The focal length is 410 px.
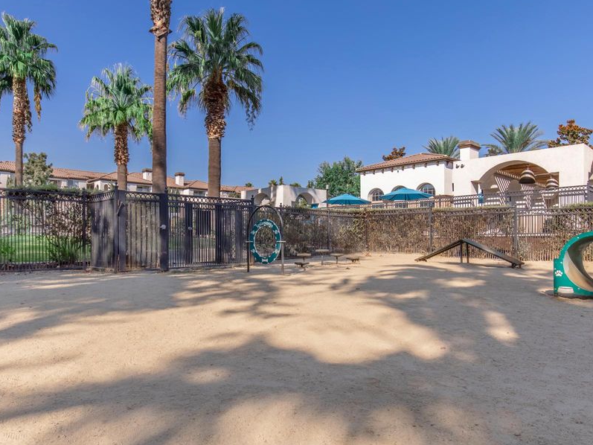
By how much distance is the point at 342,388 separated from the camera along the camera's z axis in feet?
10.7

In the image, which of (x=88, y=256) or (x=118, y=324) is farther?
(x=88, y=256)

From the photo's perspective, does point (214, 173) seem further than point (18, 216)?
Yes

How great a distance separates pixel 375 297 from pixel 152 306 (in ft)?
12.4

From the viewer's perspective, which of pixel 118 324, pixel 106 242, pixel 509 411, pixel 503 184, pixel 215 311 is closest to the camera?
pixel 509 411

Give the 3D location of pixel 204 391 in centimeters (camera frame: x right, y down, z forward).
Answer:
(-73, 134, 315)

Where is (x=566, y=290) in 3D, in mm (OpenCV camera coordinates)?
(4689, 1194, 7293)

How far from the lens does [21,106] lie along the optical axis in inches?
869

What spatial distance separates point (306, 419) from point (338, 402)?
1.23 feet

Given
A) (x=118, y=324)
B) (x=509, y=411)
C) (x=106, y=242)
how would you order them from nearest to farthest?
1. (x=509, y=411)
2. (x=118, y=324)
3. (x=106, y=242)

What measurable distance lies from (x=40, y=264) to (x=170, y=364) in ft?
32.9

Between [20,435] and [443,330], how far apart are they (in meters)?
4.47

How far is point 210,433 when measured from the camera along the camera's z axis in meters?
2.49

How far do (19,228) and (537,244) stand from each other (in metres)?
16.8

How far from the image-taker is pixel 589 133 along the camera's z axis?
41222 millimetres

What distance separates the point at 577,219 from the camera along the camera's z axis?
13.7m

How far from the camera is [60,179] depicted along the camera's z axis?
55.9 metres

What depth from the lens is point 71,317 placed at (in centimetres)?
539

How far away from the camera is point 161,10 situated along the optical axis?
506 inches

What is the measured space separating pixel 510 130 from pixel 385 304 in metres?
43.1

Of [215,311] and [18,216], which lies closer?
[215,311]

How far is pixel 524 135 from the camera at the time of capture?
1660 inches

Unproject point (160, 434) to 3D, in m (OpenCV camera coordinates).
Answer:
(-0.85, 1.32, 2.45)
